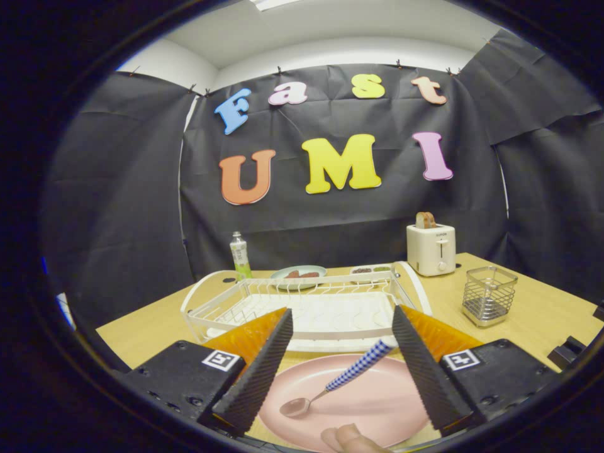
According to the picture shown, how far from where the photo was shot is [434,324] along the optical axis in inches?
3.59

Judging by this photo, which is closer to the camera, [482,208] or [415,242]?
[415,242]

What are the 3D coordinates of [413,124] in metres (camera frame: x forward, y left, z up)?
(0.790, -0.526, 0.613)

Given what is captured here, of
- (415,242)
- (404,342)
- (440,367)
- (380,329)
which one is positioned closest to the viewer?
(440,367)

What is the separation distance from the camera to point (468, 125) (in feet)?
2.298

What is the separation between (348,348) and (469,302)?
0.248 metres

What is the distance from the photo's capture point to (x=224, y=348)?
84mm

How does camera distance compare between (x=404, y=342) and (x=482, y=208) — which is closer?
(x=404, y=342)

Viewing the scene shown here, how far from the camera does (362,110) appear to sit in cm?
84.0

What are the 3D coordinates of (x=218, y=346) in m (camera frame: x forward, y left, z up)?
(0.084, 0.051, -0.073)

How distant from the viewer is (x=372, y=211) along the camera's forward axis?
2.779 feet

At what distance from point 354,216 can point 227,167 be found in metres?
0.702

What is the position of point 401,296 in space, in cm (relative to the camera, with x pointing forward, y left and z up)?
(33.8, -18.6, -15.8)

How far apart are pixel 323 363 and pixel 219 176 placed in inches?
40.08

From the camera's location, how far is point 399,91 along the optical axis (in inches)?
31.12

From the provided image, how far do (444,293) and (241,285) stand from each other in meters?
0.510

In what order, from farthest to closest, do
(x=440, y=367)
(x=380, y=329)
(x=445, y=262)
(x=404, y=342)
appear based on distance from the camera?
1. (x=445, y=262)
2. (x=380, y=329)
3. (x=404, y=342)
4. (x=440, y=367)

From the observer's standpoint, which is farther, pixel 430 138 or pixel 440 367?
pixel 430 138

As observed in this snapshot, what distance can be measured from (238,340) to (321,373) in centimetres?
19.8

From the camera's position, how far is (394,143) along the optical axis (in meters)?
0.818

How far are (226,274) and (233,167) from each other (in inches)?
23.39

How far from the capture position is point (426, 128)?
774mm

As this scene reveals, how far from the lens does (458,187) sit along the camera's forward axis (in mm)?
754
